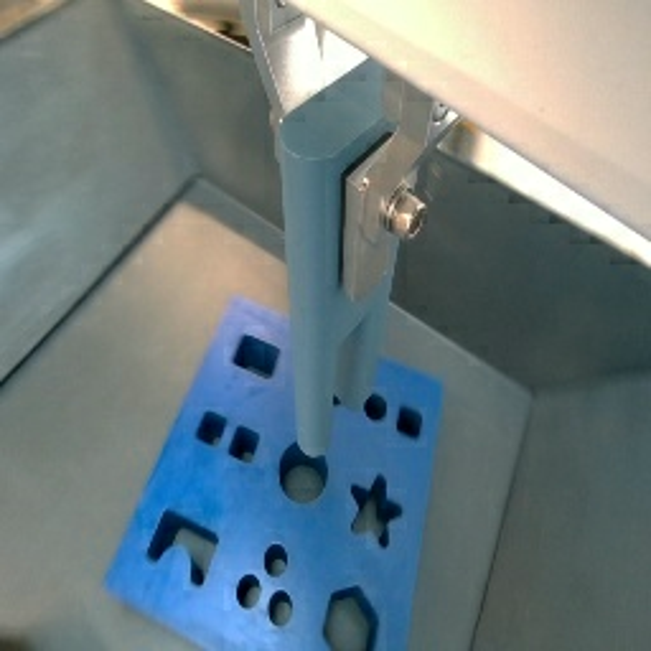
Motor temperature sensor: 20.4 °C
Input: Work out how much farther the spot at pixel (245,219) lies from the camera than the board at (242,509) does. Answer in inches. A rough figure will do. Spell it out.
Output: Eight inches.
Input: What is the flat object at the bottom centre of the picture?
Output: It is a blue board with holes of different shapes cut in it.
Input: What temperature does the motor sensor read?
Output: 20.4 °C
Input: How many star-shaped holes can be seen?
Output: There is one star-shaped hole.
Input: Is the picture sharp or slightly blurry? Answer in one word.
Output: Blurry
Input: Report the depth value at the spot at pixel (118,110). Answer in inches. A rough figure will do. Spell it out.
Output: Twenty inches.
